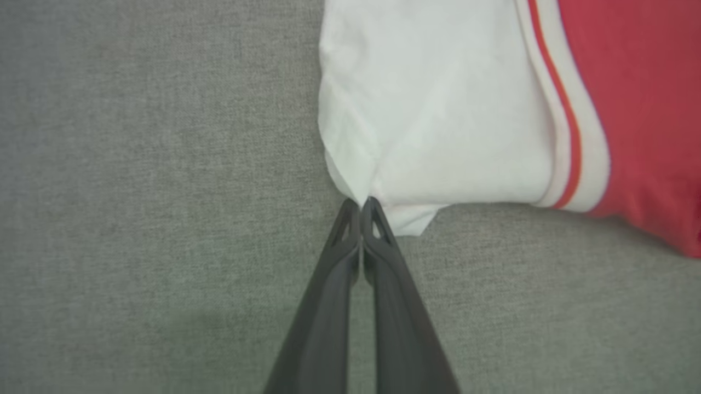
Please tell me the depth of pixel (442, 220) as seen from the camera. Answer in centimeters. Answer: Approx. 11.0 cm
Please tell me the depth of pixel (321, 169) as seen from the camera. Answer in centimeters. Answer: Approx. 10.9 cm
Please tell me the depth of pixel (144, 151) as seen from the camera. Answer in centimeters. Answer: Approx. 10.8 cm
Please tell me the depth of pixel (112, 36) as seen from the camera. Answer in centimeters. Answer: Approx. 11.3 cm
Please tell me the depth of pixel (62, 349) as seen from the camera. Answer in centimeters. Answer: Approx. 10.1 cm
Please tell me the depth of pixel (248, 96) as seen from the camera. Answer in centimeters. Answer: Approx. 11.1 cm
